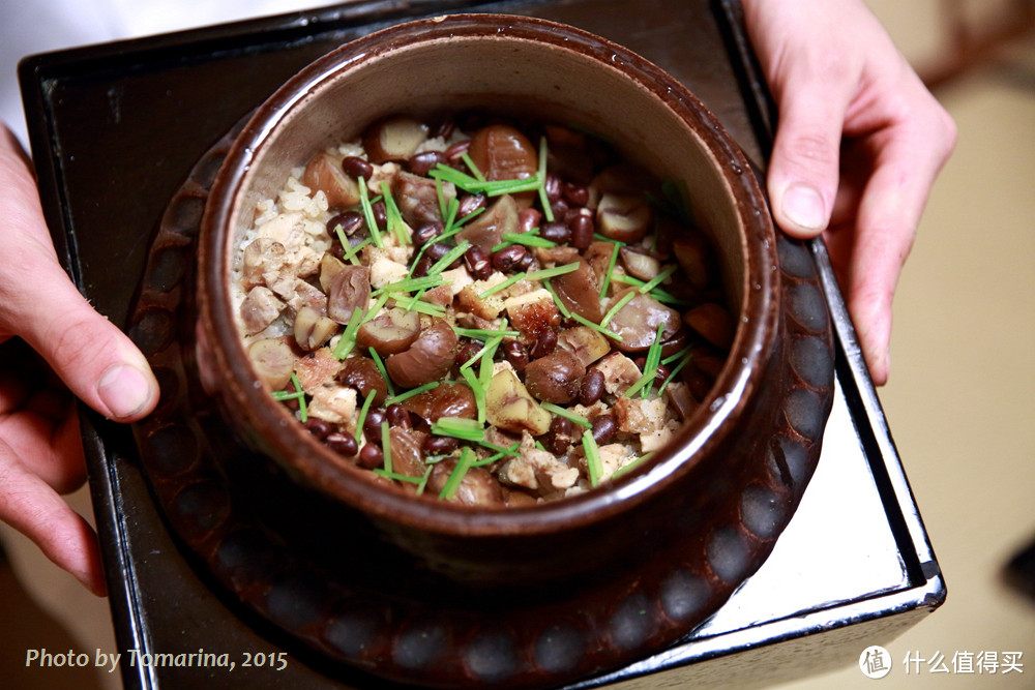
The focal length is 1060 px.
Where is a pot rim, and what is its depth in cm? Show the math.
Location: (457, 515)
Edges: (201, 283), (776, 308)
Span in pixels = √((776 − 201)² + (308 − 283)²) = 576 px
True span ≈ 19.1 cm
Distance = focal length × true span ÷ span in pixels = 1060 × 19.1 ÷ 576 = 35.1 cm
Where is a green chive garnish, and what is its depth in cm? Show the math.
Location: (543, 178)
Edges: (540, 137), (546, 221)
Span in pixels = √((546 − 540)² + (221 − 137)²) = 84 px
True span ≈ 3.5 cm
Distance = focal length × true span ÷ span in pixels = 1060 × 3.5 ÷ 84 = 44.2 cm
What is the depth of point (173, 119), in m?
0.462
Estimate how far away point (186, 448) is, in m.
0.394
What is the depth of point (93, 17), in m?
0.566
